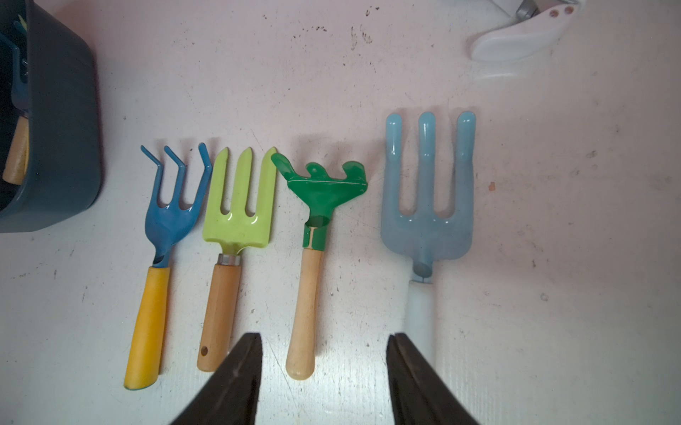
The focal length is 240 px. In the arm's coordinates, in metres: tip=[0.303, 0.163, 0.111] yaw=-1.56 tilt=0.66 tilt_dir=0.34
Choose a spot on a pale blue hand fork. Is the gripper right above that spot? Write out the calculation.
Pale blue hand fork: at (424, 236)
Where the gripper would land: (363, 299)
Error right in the picture ≈ 0.048 m
Error up in the picture ≈ 0.046 m
Picture right, in the arm's axes = (cos(yaw), sin(yaw)) = (cos(-1.56), sin(-1.56)) = (0.011, -1.000)
Picture up, in the arm's axes = (-sin(yaw), cos(yaw)) = (1.000, 0.011)
Move = error right × picture right + error up × picture up = 0.048 × (0.011, -1.000) + 0.046 × (1.000, 0.011) = (0.047, -0.047) m
Goal = tip + move = (0.303, 0.163) + (0.047, -0.047) = (0.350, 0.116) m
Distance to move = √(0.047² + (-0.047)²) = 0.066 m
Lined up (within 0.02 m)? 0.066 ≥ 0.02, so no
